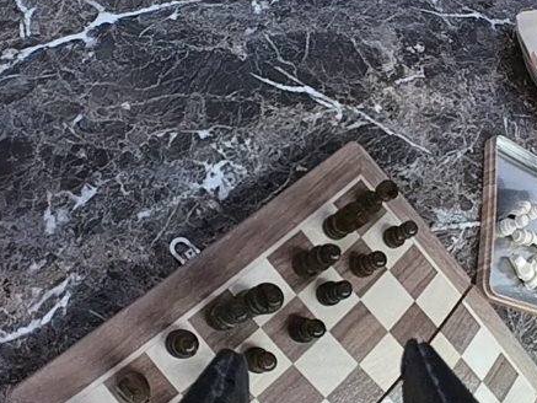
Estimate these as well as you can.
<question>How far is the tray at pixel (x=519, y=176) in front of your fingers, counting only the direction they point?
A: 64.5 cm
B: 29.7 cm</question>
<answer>B</answer>
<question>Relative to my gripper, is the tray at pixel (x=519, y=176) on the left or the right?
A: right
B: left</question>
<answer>A</answer>
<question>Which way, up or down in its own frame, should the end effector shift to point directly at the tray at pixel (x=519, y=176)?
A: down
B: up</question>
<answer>A</answer>
